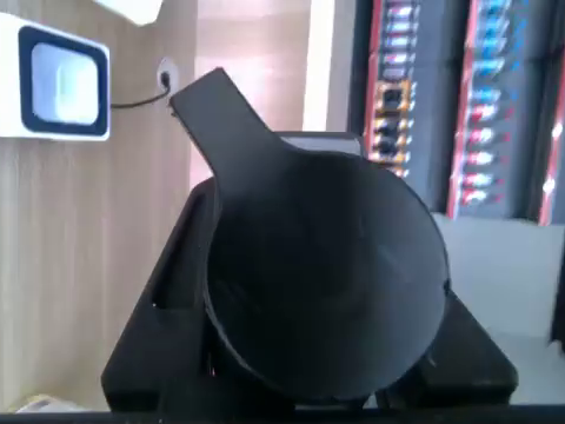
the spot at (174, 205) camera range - 632 millimeters.
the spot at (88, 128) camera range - 351 millimeters.
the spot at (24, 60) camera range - 286 millimeters.
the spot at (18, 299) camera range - 365 millimeters.
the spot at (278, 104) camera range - 621 millimeters.
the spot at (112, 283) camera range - 502 millimeters.
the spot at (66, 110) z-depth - 328 millimeters.
